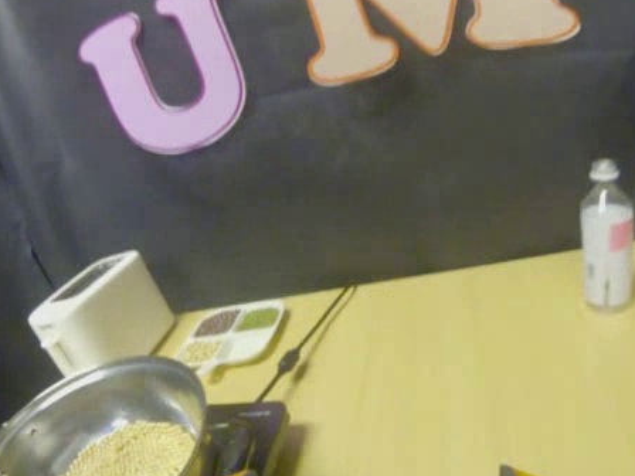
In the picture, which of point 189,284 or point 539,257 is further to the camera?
point 189,284

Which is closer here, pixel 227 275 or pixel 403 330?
pixel 403 330

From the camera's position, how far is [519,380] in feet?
1.37

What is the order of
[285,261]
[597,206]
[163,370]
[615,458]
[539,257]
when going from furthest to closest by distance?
[285,261] > [539,257] > [597,206] > [163,370] > [615,458]

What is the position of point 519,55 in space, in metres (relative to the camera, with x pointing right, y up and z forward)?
(0.252, 0.282, 0.514)

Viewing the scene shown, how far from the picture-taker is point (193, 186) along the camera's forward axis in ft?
2.31

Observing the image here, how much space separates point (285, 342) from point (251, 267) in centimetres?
18.0

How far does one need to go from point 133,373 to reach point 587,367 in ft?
1.52

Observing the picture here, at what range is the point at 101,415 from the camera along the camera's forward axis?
1.341 ft

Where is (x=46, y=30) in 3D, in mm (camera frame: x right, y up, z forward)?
(-487, 432, 620)

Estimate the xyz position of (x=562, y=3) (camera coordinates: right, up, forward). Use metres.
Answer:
(0.299, 0.365, 0.460)

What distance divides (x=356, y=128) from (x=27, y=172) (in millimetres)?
631

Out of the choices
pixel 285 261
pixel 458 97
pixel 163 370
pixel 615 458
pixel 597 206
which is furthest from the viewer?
pixel 285 261

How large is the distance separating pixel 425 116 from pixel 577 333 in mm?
373

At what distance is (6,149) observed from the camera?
0.74 meters

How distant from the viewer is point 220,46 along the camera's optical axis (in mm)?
593

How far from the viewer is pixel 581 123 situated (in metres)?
0.54

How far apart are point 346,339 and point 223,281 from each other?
281 millimetres

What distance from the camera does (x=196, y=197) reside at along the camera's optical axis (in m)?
0.71

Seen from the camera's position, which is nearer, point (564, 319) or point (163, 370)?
point (163, 370)

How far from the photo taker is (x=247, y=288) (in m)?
0.78

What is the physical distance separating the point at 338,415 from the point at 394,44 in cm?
52.2

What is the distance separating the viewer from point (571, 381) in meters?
0.38
